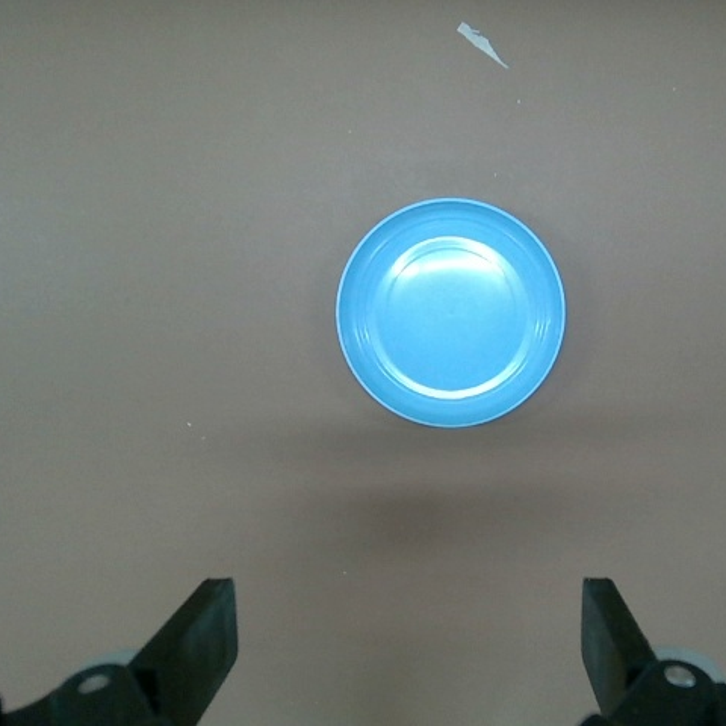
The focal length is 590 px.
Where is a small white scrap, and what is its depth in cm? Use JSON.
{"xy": [481, 44], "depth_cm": 50.2}
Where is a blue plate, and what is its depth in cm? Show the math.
Pixel: (451, 294)
Endpoints: (370, 231), (530, 392)
Size in the image = sqrt((530 - 370)^2 + (392 - 231)^2) = 227 px
Physical size: about 19.7 cm
Depth = focal length * physical size / size in the image = 590 * 19.7 / 227 = 51.2 cm
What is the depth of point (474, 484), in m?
0.55
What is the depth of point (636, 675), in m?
0.11
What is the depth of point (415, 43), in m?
0.50
